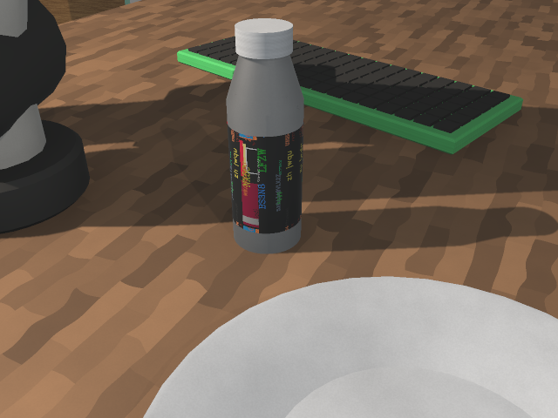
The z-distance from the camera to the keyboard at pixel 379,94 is 51.6 centimeters.
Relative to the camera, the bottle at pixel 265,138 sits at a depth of 29.3 centimeters.
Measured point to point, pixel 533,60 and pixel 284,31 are 49.6 centimeters apart.
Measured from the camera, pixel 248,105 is 28.7 centimeters away.
